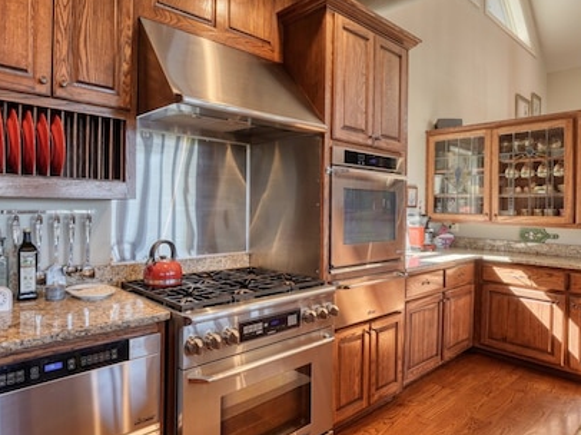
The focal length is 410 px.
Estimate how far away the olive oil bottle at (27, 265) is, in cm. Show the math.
Edge pixels: (26, 229), (26, 300)
Actual span ≈ 30.6 cm
Span in the image = 300 − 229 = 71 px
Depth = focal length × actual span / span in the image = 410 × 30.6 / 71 = 176.7 cm
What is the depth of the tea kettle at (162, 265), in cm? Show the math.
Edge pixels: (163, 239), (163, 287)
Actual span ≈ 23.2 cm
Span in the image = 287 − 239 = 48 px
Depth = focal length × actual span / span in the image = 410 × 23.2 / 48 = 198.2 cm
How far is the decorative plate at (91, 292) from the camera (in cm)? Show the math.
Edge pixels: (66, 292), (115, 292)
Actual span ≈ 21.5 cm
Span in the image = 115 − 66 = 49 px
Depth = focal length × actual span / span in the image = 410 × 21.5 / 49 = 179.9 cm
